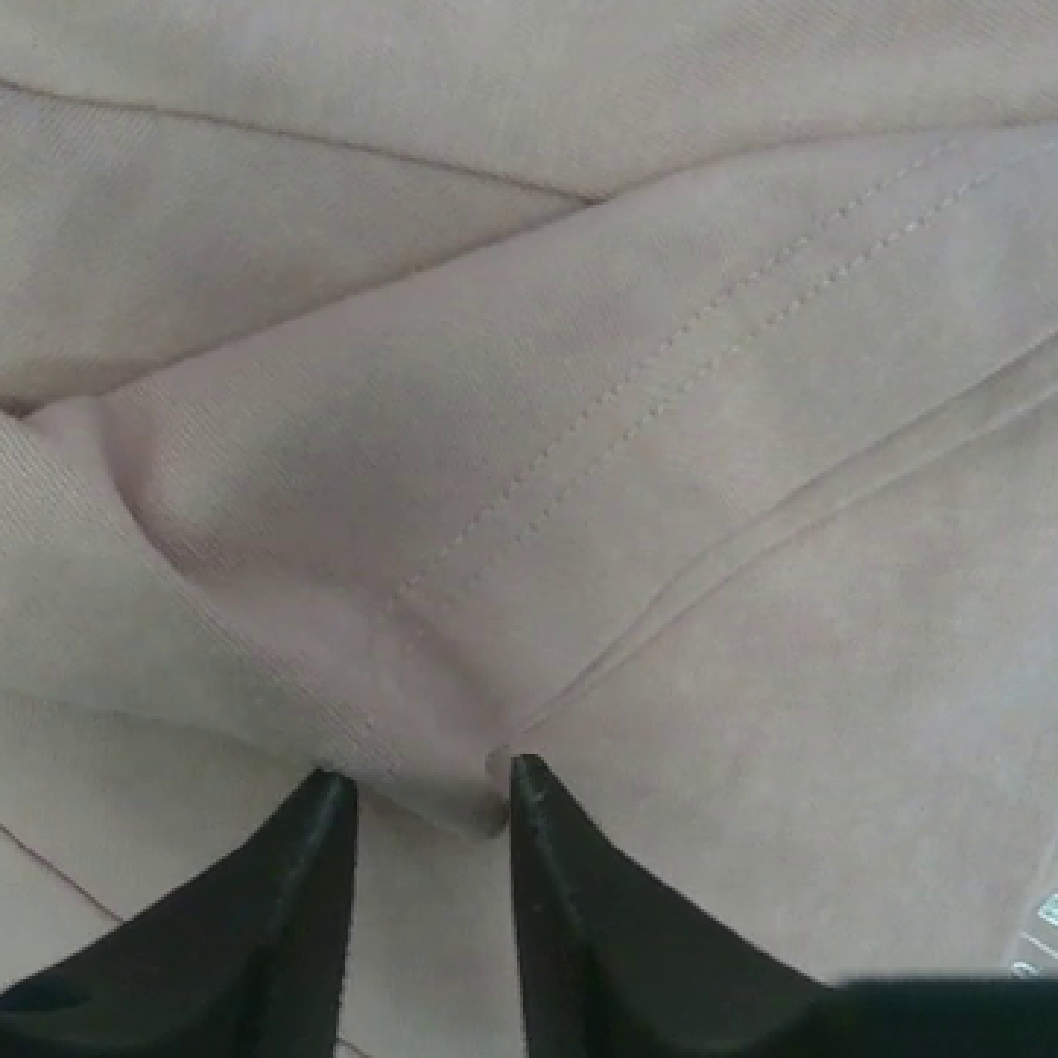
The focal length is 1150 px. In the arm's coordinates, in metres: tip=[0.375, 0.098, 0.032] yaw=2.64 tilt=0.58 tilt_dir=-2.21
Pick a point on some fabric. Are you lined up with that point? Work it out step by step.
Fabric: at (761, 369)
Spot straight below the gripper: (425, 756)
Offset right in the image ≈ 0.044 m
Offset up in the image ≈ 0.050 m
Image right, in the arm's axes = (cos(yaw), sin(yaw)) = (cos(2.64), sin(2.64)) = (-0.877, 0.481)
Image up, in the arm's axes = (-sin(yaw), cos(yaw)) = (-0.481, -0.877)
Move = offset right · image right + offset up · image up = 0.044 · (-0.877, 0.481) + 0.050 · (-0.481, -0.877) = (-0.063, -0.023) m
New position = tip + move = (0.375, 0.098) + (-0.063, -0.023) = (0.312, 0.075) m
Length of the move = √((-0.063)² + (-0.023)²) = 0.067 m
Lined up (within 0.02 m)? 0.067 ≥ 0.02, so no
